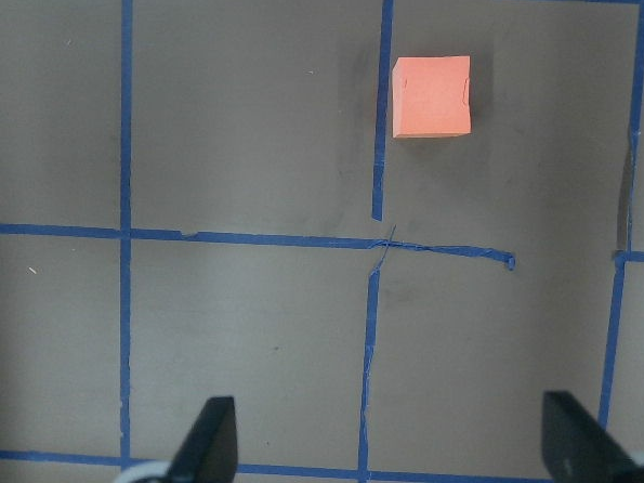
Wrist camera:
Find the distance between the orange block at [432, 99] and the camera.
about 414 millimeters
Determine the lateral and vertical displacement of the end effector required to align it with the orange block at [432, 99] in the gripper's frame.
right: 55 millimeters, up: 134 millimeters
